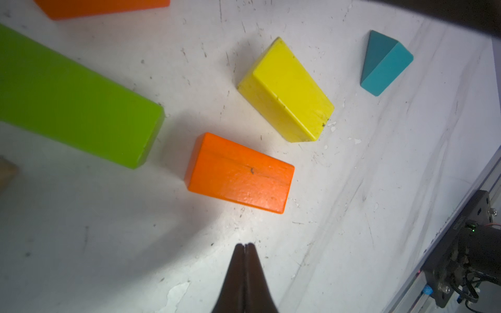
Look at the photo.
From end to end, how long is the yellow block seen at (287,89)? Measure in centimeters. No need to be exact. Use a full sentence. The longest visible dimension of the yellow block seen at (287,89) is 6 cm.
What's the distance from my viewpoint to the orange block seen at (240,173)? Measure in centimeters. No need to be exact. Use a full sentence. The distance from the camera to the orange block seen at (240,173) is 10 cm.
depth from camera for the green block seen at (76,108)
Measure in centimeters. No need to be exact. Use a full sentence. The camera is separated from the green block seen at (76,108) by 7 cm.
Okay, the yellow block seen at (287,89) versus the teal triangle: which one's closer to the camera? Use a full sentence. In this photo, of the yellow block seen at (287,89) and the teal triangle, the one closer to the camera is the yellow block.
